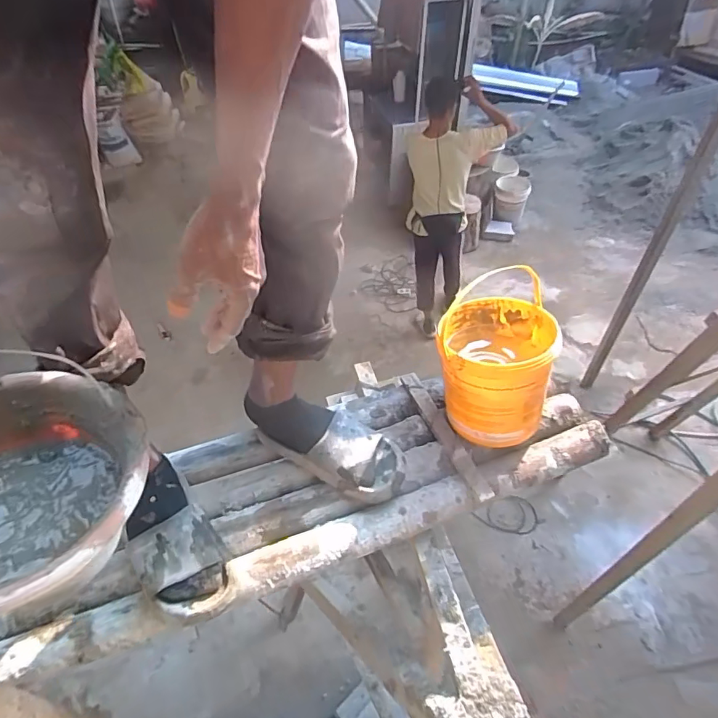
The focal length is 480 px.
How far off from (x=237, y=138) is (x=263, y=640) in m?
2.575

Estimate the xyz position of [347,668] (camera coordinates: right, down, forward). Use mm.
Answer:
(-55, 1451, 2316)

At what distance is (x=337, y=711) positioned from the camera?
2.203m

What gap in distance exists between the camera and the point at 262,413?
86.9 centimetres

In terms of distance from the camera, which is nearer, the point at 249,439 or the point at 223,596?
the point at 223,596

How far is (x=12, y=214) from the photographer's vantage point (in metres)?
0.466

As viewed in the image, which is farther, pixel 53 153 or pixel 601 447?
pixel 601 447

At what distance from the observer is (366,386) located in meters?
1.054

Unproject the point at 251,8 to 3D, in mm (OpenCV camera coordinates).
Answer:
(-80, -262, 347)

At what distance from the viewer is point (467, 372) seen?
2.442ft

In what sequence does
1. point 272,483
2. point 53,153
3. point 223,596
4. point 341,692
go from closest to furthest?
point 53,153, point 223,596, point 272,483, point 341,692

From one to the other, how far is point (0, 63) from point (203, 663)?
2676 mm

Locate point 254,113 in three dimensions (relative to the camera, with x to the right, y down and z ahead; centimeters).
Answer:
(-8.5, -20.2, 38.5)

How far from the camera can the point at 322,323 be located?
70.1 centimetres

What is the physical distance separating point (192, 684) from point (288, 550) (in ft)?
6.983

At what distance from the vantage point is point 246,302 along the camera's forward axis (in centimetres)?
47.6

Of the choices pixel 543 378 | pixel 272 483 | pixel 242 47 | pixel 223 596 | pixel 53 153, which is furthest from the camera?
pixel 272 483

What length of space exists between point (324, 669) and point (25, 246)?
2438mm

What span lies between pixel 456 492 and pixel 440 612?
17.9cm

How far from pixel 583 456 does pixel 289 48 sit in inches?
30.68

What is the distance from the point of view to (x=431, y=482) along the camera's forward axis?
0.844 metres

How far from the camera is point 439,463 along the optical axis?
85.3 cm

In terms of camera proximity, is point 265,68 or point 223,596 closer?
point 265,68
